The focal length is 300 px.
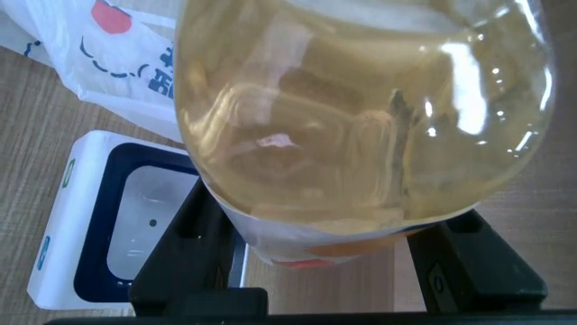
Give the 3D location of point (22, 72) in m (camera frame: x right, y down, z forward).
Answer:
(-0.173, -0.058, 0.191)

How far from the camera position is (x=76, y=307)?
0.154 metres

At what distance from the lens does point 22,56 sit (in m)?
0.192

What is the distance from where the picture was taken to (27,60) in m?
0.193

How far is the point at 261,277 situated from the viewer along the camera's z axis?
24.7cm

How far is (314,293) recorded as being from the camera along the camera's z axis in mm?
263

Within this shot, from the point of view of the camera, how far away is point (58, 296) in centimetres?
15.0

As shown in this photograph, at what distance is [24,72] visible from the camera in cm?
19.1

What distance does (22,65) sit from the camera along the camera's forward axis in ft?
0.627

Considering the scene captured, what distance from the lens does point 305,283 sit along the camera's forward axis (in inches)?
10.29
